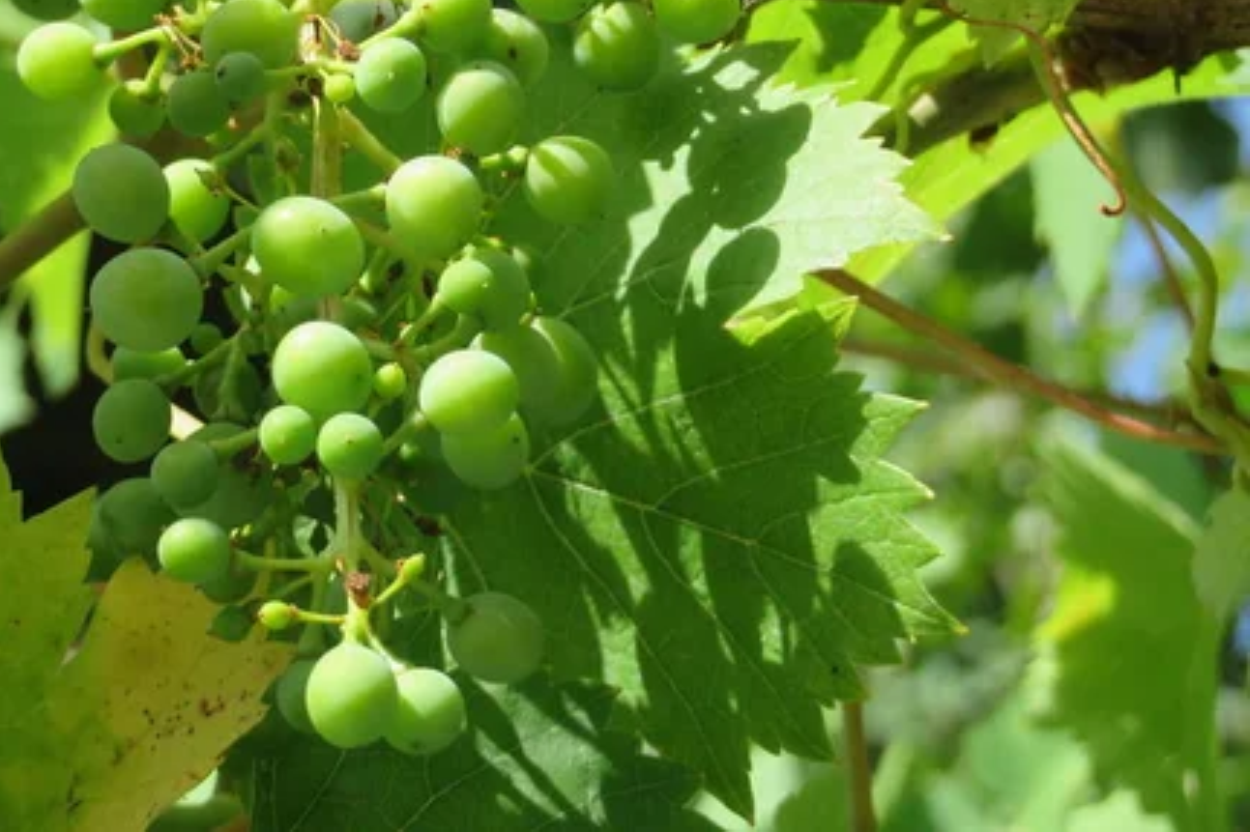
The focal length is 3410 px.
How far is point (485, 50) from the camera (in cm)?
39.1
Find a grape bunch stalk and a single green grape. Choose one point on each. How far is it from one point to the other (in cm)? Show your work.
Grape bunch stalk: pixel (334, 143), depth: about 38.8 cm
Single green grape: pixel (308, 247), depth: about 36.5 cm
Offset in the image plane: about 1.2 cm
Depth offset = 38.8 - 36.5 = 2.3 cm
Total distance = sqrt(offset in the image plane^2 + depth offset^2) = sqrt(1.2^2 + 2.3^2) = 2.6 cm
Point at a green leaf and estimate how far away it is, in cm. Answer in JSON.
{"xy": [714, 534], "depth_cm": 40.9}
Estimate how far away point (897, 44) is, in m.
0.49
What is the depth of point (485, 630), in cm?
37.0
